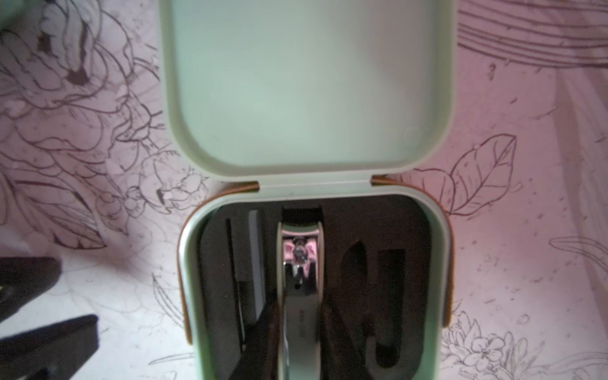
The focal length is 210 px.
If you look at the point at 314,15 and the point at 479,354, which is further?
the point at 479,354

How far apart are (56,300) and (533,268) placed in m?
0.241

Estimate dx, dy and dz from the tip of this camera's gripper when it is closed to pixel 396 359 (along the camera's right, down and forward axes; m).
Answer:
(0.046, 0.027, 0.007)

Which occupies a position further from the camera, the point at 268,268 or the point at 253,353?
the point at 268,268

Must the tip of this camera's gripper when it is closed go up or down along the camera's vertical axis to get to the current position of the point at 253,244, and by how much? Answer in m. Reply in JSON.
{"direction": "up", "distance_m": 0.028}

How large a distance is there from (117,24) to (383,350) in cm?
17.8

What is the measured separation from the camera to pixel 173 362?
112 mm

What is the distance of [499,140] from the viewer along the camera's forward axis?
0.099 metres

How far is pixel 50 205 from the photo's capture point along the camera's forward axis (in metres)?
0.096

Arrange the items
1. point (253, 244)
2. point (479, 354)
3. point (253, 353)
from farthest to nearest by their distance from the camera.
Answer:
1. point (479, 354)
2. point (253, 244)
3. point (253, 353)

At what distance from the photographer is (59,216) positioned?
0.319 feet

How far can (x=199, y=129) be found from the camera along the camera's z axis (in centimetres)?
9.2

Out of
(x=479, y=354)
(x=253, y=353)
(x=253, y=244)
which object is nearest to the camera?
(x=253, y=353)

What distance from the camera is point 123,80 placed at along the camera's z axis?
89 millimetres

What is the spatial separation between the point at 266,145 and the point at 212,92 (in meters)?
0.030

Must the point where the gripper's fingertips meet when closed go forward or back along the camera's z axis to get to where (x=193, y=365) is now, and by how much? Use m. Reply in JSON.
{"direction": "forward", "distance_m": 0.018}

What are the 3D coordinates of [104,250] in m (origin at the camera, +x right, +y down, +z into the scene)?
(-0.092, 0.028, 0.100)

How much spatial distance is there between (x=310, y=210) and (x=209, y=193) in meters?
0.047

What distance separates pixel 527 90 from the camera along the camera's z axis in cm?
9.6

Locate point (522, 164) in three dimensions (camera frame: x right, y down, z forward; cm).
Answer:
(10.7, -0.9, 10.2)

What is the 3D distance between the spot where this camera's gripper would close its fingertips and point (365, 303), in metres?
0.030

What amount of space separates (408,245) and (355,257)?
23 mm

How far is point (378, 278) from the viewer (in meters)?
0.096

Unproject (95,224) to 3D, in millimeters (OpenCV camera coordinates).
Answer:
(-94, 17, 98)

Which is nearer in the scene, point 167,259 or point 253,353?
point 253,353

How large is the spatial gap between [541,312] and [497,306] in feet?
0.084

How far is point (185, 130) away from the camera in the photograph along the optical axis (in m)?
0.092
